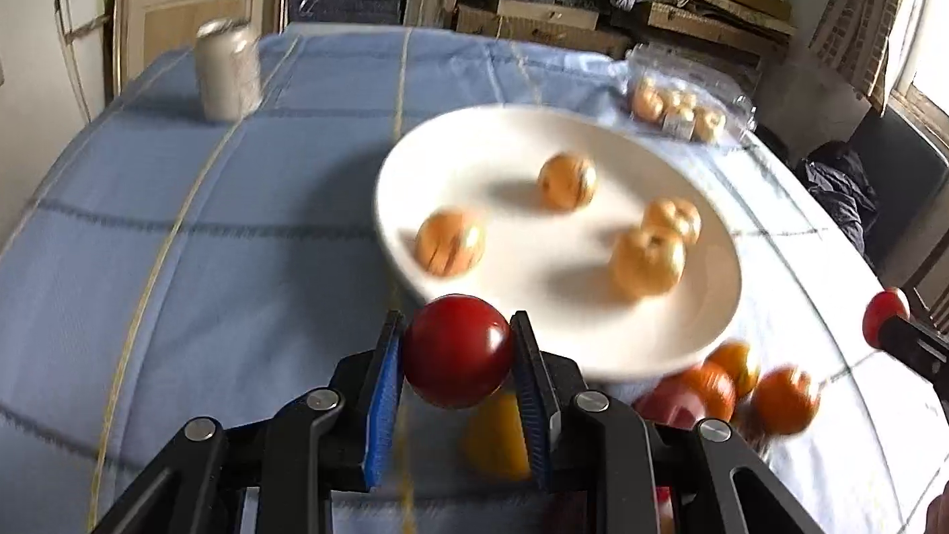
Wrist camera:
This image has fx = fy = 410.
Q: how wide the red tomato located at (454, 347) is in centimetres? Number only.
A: 3.1
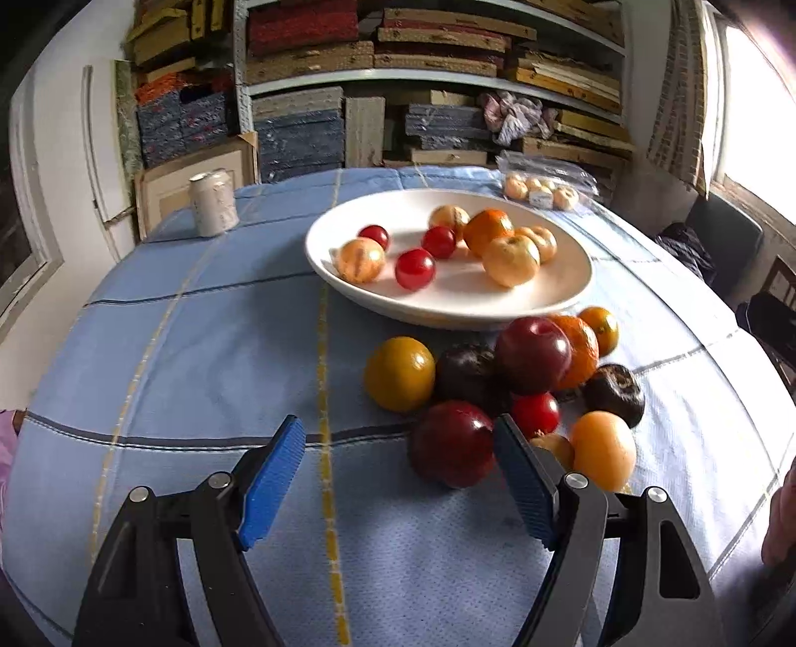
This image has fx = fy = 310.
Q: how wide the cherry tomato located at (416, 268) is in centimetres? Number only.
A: 3.1
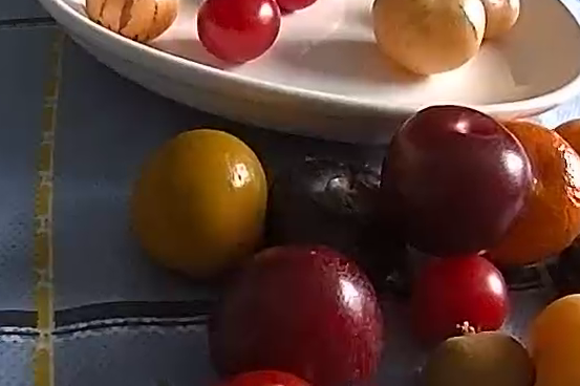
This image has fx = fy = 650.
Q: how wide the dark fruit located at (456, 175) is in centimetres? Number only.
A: 3.7
